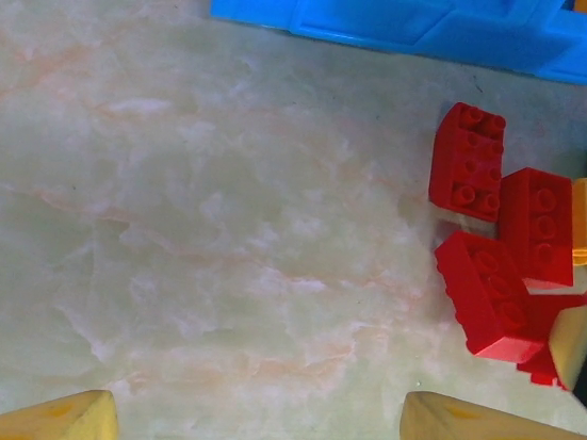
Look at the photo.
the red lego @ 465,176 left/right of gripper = Right
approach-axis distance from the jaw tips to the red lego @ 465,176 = 6.0 inches
